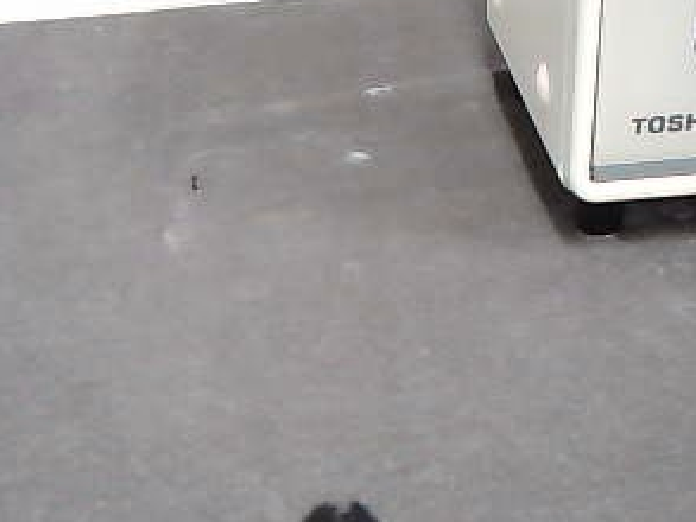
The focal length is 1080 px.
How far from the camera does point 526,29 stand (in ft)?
1.525

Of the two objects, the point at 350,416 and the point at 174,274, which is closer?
the point at 350,416

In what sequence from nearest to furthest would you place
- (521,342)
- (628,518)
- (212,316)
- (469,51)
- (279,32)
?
(628,518) → (521,342) → (212,316) → (469,51) → (279,32)

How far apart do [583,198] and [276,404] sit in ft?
0.462

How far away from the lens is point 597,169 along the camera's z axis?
396mm

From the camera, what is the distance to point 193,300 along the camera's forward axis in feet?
1.335

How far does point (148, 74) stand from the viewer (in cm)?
62.5

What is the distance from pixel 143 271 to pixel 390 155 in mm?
140

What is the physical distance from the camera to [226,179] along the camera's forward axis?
19.60 inches

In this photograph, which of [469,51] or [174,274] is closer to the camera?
[174,274]

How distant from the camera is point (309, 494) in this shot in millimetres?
309

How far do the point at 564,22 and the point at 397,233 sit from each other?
107mm

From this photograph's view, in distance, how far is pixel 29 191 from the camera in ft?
1.645

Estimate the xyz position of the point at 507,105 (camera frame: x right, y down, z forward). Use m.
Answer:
(0.080, -0.078, 0.551)

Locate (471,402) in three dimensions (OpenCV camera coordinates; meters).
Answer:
(0.039, 0.045, 0.341)

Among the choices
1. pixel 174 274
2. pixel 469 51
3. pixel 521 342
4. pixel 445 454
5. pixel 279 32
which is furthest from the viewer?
pixel 279 32

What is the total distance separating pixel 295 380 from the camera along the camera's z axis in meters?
0.358

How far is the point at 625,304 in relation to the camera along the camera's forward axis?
0.386 m

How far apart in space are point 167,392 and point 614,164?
0.589ft

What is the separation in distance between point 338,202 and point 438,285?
8.3 cm

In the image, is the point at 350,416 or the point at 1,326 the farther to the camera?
the point at 1,326

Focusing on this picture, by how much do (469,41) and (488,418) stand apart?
351 mm

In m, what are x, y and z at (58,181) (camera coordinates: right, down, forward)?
(-0.136, -0.037, 0.507)
